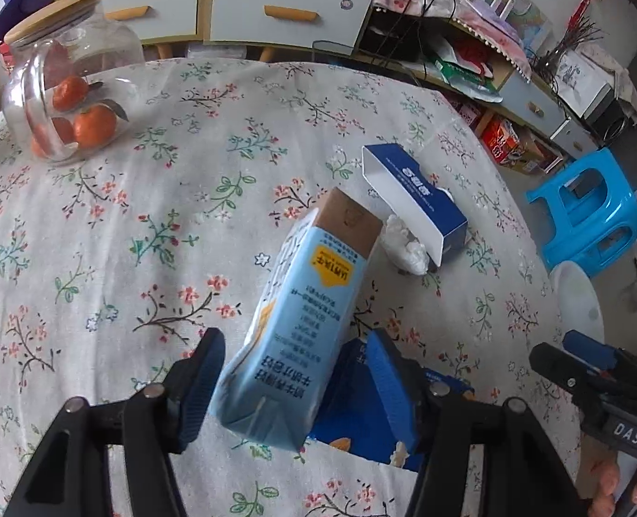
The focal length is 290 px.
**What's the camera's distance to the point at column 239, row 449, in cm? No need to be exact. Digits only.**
12

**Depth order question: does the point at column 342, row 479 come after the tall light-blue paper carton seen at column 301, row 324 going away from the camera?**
yes

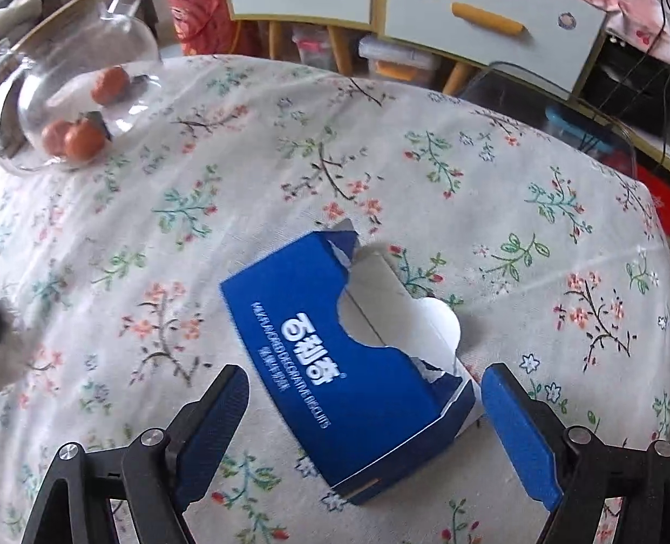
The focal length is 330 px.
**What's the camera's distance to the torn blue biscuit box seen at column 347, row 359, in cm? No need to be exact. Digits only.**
11

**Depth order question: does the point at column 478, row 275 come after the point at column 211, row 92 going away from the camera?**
no

